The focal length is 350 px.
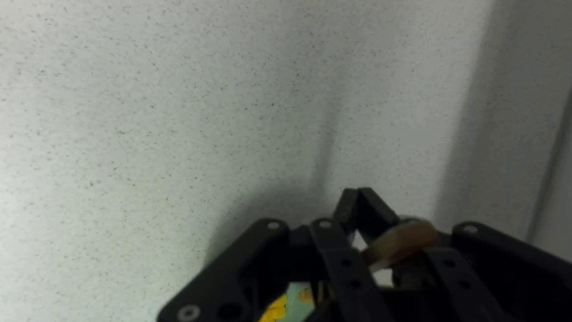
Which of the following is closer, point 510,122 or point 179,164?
point 179,164

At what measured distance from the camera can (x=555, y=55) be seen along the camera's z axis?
43.2 cm

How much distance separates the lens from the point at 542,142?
0.429 metres

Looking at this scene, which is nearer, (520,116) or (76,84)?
(76,84)

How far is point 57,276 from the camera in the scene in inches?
11.56

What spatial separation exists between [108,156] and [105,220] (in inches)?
2.20

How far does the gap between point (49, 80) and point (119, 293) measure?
191mm

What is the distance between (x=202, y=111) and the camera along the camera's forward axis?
0.315 meters

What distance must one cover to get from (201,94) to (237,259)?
0.232 metres

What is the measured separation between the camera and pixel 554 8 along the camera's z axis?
438 millimetres

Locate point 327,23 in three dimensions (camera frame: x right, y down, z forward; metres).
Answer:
(0.042, -0.140, 0.351)

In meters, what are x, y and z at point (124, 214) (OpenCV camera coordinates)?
(-0.142, 0.047, 0.305)

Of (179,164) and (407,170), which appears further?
(407,170)

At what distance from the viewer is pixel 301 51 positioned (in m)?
0.345

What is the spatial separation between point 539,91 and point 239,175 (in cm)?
39.5

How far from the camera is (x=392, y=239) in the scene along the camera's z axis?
11.8cm

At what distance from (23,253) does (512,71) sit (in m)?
0.575

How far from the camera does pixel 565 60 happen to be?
426 mm

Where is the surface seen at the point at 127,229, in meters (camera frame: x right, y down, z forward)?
(-0.141, 0.061, 0.309)

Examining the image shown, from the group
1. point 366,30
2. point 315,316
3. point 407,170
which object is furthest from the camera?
point 407,170

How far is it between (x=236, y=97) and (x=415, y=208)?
0.910 ft

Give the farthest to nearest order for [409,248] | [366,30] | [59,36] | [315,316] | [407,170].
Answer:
1. [407,170]
2. [366,30]
3. [59,36]
4. [409,248]
5. [315,316]

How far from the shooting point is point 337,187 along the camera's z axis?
0.393 metres
